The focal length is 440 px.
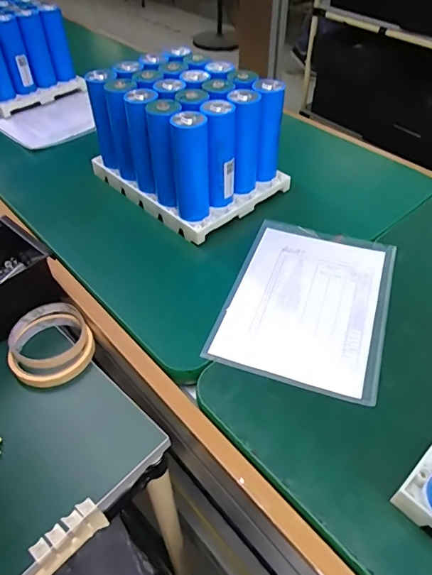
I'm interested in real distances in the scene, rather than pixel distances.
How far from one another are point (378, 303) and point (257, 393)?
176 mm

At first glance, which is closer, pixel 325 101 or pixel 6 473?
pixel 6 473

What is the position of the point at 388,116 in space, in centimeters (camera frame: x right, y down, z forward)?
(82.5, -82.2, 208.5)

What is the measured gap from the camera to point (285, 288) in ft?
1.611

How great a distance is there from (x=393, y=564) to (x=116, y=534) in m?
0.676

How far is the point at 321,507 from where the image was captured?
33.0 centimetres

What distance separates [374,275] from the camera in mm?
502

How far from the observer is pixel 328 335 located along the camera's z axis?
0.448m

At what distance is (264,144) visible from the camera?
1.825 feet

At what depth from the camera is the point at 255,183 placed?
0.584 metres

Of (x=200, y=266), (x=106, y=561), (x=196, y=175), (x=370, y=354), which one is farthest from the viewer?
(x=106, y=561)

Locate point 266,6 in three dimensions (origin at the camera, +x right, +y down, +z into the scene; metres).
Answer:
(0.088, -0.488, 0.757)

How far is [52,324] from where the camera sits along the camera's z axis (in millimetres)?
509

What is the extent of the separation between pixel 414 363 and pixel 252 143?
1.031 ft

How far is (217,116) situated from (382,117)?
1.932 meters

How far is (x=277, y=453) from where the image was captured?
36.1cm

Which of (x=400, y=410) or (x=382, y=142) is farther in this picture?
(x=382, y=142)

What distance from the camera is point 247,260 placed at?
20.60 inches

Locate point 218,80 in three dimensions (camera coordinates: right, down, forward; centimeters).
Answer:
(0.3, -25.3, 53.2)

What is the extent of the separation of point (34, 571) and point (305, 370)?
0.284 m

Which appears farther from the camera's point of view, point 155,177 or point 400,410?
point 155,177

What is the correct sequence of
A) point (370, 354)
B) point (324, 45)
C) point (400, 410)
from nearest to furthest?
point (400, 410) → point (370, 354) → point (324, 45)

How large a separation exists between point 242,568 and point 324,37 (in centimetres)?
212.8
